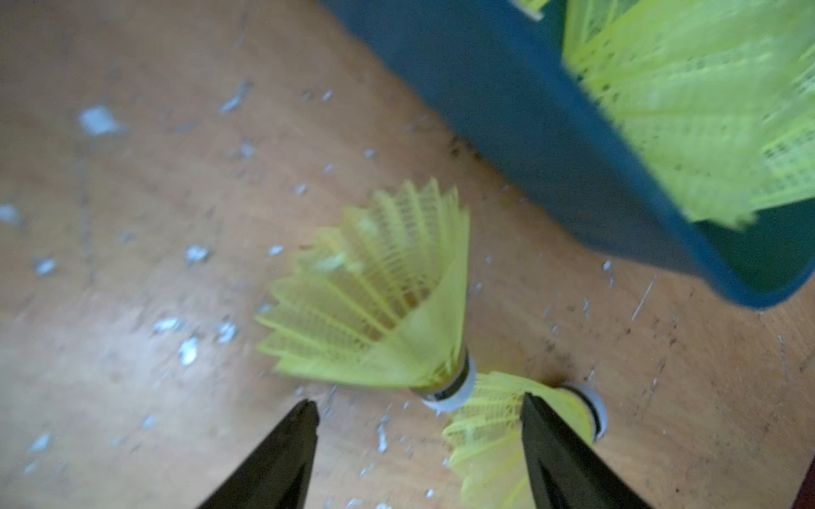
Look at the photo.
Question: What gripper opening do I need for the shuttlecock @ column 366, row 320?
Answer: 7.8 centimetres

